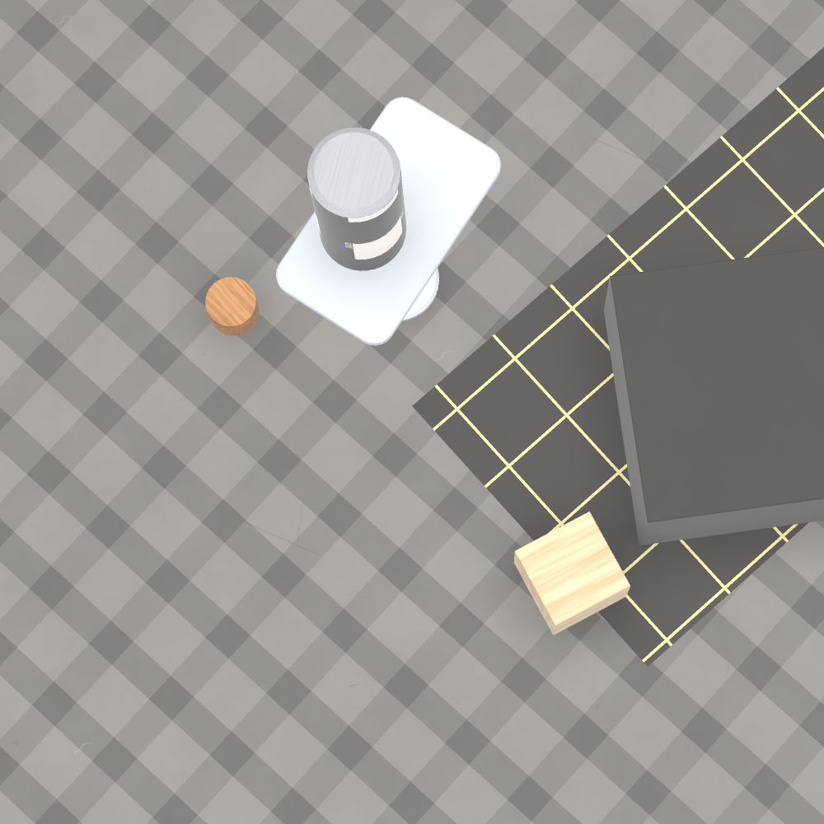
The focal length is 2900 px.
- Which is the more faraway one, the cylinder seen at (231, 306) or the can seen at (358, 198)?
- The cylinder
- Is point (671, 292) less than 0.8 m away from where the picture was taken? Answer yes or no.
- No
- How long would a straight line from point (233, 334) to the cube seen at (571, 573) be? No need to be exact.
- ~0.3 m
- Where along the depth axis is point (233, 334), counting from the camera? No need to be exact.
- ~1.9 m
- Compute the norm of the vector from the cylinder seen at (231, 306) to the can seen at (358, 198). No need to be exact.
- ~0.3 m
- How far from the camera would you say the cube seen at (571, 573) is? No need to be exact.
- ~1.8 m
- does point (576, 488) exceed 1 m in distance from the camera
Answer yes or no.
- Yes
